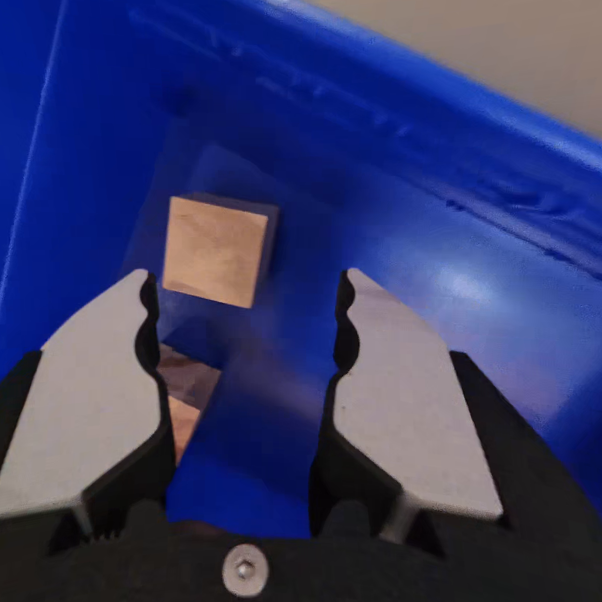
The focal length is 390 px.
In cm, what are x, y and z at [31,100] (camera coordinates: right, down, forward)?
(-7.7, -5.7, 10.1)

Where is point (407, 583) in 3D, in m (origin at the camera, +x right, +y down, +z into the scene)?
(0.013, 0.035, 0.050)

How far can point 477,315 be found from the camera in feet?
0.635

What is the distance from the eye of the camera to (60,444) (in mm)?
64

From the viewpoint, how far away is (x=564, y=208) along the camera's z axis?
11.2cm

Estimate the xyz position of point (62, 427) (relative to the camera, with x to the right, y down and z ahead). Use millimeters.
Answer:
(-45, 23, 67)

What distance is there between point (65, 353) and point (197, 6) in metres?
0.085

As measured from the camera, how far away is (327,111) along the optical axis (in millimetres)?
121

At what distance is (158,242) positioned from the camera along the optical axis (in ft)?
0.633

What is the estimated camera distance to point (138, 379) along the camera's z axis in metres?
0.078

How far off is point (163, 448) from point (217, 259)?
9.4 cm

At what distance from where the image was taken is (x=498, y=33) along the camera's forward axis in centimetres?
16.0

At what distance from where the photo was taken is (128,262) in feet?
0.650

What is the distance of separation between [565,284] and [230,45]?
6.63 inches

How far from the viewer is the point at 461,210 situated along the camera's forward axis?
0.585 feet

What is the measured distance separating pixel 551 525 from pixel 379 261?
13.6 cm
